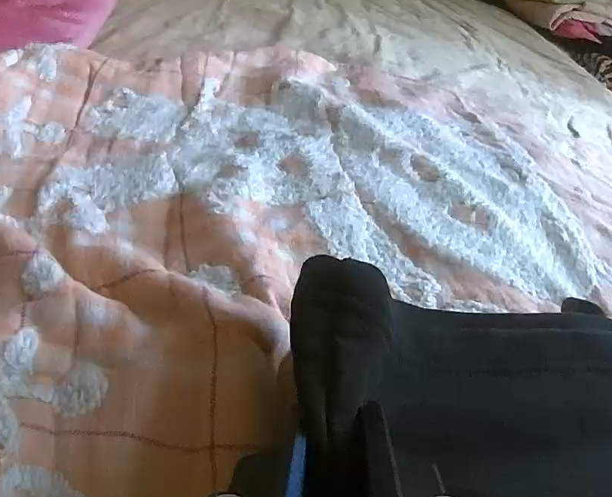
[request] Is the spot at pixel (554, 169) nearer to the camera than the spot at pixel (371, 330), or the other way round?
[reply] the spot at pixel (371, 330)
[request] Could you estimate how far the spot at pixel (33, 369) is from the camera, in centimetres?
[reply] 13.4 centimeters
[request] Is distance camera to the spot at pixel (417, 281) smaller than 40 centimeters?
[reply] yes
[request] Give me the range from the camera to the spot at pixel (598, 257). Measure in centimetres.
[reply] 28.1 centimeters
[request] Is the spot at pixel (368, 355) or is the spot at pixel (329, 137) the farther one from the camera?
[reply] the spot at pixel (329, 137)
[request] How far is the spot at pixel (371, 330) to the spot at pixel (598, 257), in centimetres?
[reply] 24.0 centimeters
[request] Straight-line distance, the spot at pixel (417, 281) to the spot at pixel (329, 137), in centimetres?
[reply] 13.2 centimeters
